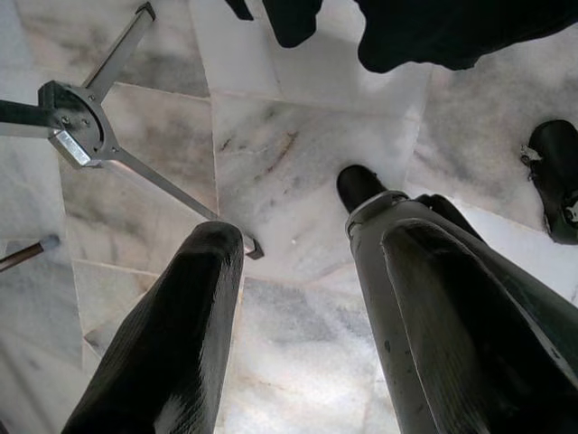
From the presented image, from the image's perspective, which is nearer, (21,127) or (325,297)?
(21,127)

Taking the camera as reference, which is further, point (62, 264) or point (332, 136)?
point (62, 264)

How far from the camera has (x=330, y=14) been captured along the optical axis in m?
0.594

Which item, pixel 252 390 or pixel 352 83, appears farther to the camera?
pixel 252 390

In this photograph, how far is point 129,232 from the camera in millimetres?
723

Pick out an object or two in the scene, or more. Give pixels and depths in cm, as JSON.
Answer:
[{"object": "marble floor", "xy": [298, 189], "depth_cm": 64.9}]

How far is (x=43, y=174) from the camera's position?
2.417 ft

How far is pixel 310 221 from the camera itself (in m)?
0.655

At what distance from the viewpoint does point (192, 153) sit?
0.670m

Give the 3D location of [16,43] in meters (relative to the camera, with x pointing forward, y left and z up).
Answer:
(0.700, 0.527, 0.330)

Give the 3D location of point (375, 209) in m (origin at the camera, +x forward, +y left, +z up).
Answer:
(0.319, -0.072, 0.006)

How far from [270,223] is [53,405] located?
698 millimetres

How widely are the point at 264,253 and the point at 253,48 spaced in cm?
35.9

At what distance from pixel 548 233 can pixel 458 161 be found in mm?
187

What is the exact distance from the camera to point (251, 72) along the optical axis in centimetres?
63.1

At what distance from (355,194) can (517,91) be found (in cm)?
29.7

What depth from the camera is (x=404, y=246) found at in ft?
0.288

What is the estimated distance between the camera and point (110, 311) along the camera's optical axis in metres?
0.770
